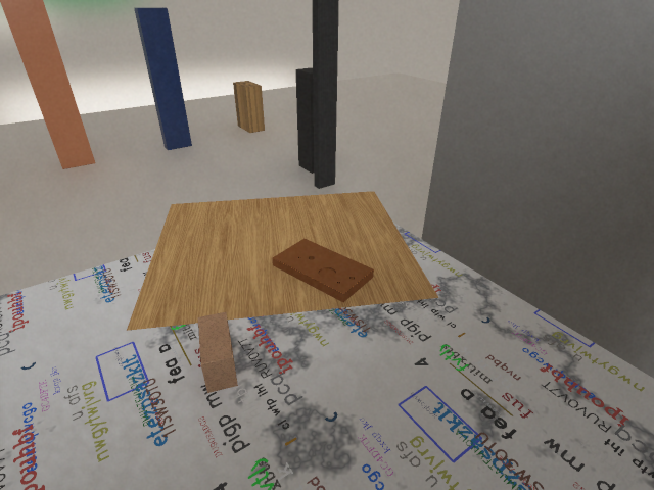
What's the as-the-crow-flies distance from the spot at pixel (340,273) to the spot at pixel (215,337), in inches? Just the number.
9

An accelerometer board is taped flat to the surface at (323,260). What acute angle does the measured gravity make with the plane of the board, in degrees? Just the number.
90

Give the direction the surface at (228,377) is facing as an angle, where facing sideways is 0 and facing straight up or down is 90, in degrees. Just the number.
0

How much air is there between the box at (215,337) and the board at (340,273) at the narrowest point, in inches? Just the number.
6

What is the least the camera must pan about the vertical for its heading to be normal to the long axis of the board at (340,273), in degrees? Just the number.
39

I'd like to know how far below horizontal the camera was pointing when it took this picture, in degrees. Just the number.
33

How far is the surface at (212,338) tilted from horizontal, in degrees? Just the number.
0

